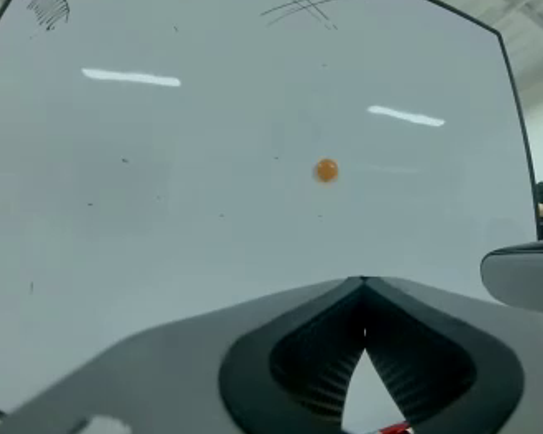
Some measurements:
Report the point-to-point distance between the surface at (275, 121) and the surface at (255, 73). Measure in mm. No need to be exact.
84 millimetres
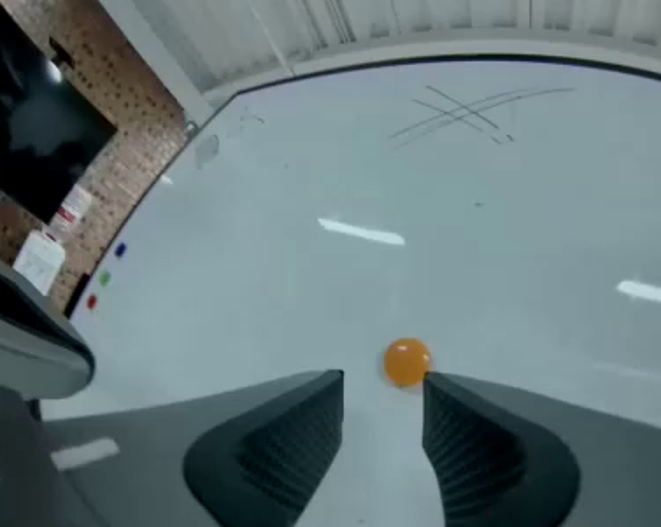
Report the point-to-point distance between the surface at (155, 270) and the surface at (207, 281). Measure in mm. No need to be exact.
131 millimetres
